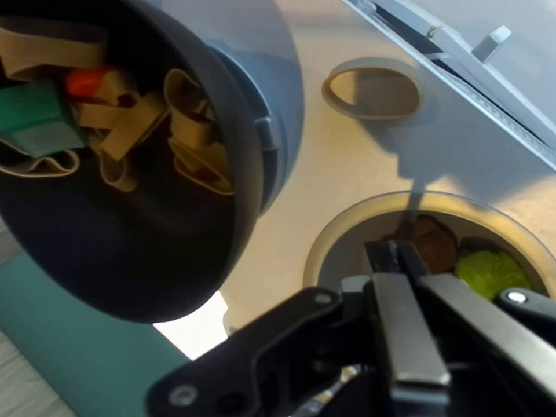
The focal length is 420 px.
Would you say the loaded black bowl near column 138, row 237 lies more than 70 cm from where the camera is? (yes/no) -> No.
How far are pixel column 324, row 274 and pixel column 331, row 370 from each other? Round it. Tell me briefly. -> Best guess: 17 cm.
depth from camera for pixel column 193, row 132
Round it. Tell me briefly. -> About 20 cm.
